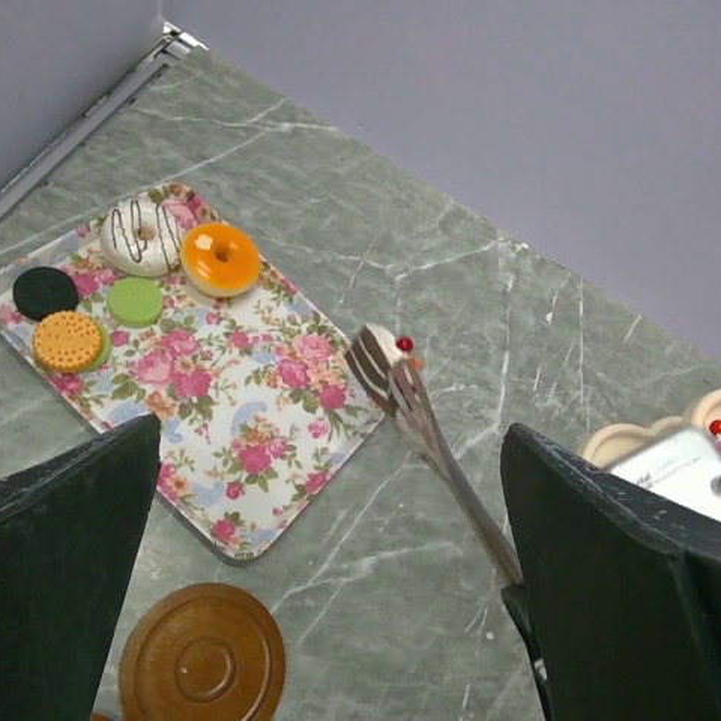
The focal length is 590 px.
Imagine arms parked at each side of the frame. Which arm, left or right, would need to stretch less to reach the orange doughnut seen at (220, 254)?
[a] left [b] right
Answer: [a]
With columns numbered from the left edge, is the column shift that would bring the orange doughnut to the centre negative or positive?
[a] positive [b] negative
Answer: [a]
